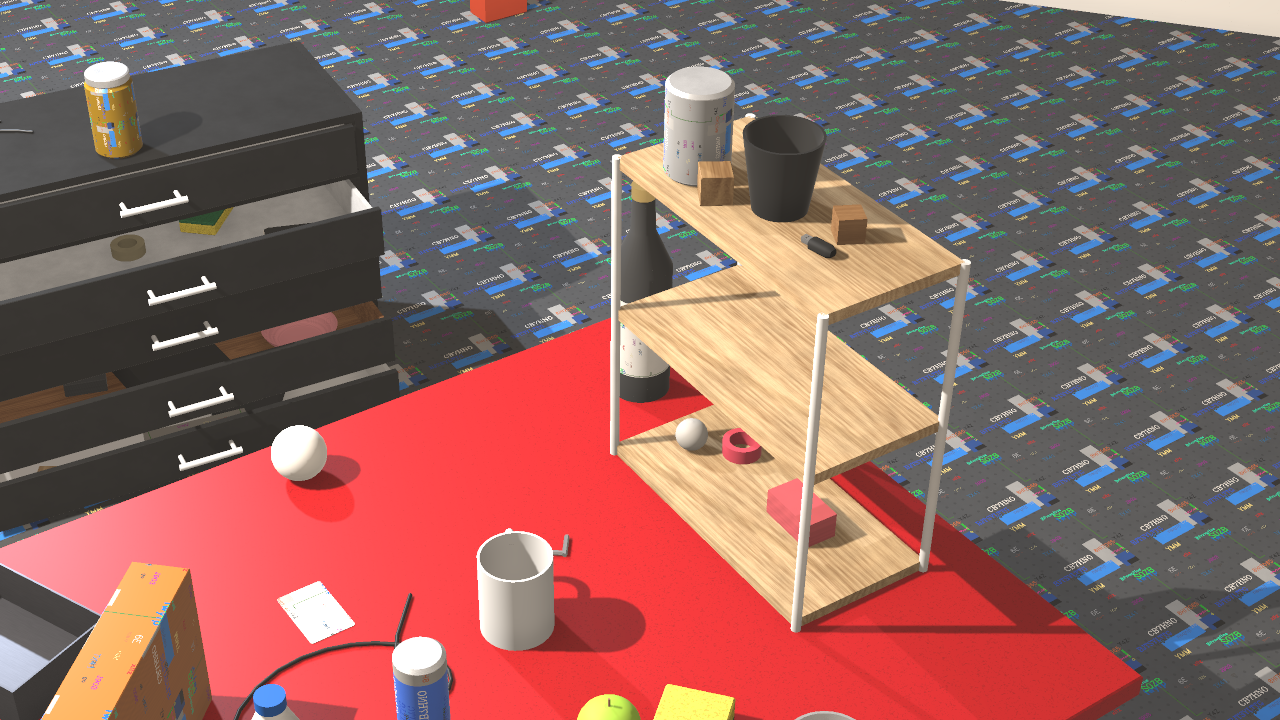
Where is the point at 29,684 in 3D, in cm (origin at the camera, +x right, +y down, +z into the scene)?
(-62.1, 33.0, 186.2)

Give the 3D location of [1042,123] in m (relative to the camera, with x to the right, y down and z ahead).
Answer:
(0.937, -0.551, 4.264)

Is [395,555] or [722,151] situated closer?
[722,151]

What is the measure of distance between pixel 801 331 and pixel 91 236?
1.38 m

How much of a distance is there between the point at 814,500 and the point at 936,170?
2.09 metres

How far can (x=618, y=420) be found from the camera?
2233 mm

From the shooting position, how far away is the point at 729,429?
2285mm

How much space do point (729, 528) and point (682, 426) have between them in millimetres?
161

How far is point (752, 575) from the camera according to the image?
2.07 m

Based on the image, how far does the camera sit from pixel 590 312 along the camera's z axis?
3.60 metres

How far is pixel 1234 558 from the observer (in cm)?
303.4

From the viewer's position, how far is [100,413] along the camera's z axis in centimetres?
300.4

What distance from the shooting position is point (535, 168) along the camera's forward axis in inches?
159.77

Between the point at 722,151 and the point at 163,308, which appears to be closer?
the point at 722,151

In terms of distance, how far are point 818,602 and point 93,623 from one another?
2.575 ft

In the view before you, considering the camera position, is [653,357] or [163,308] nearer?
[653,357]

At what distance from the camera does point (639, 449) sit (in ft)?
7.38
